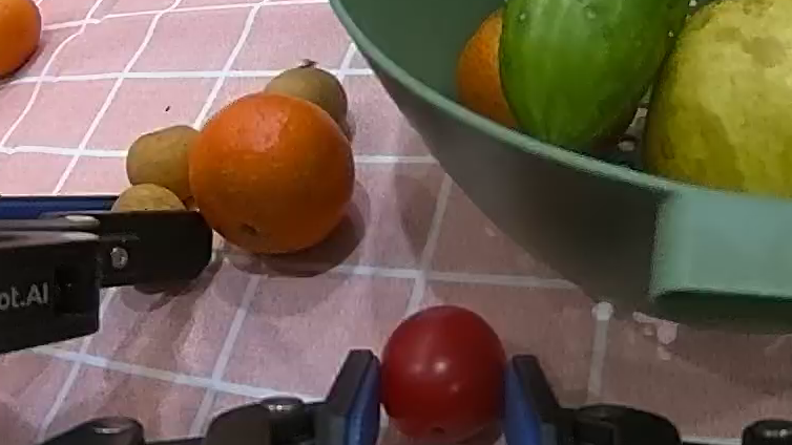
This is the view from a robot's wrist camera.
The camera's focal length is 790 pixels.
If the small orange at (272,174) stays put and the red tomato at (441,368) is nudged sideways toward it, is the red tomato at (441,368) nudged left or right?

left

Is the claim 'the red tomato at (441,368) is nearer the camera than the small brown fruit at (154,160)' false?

no

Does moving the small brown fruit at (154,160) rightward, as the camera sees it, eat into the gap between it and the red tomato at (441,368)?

yes

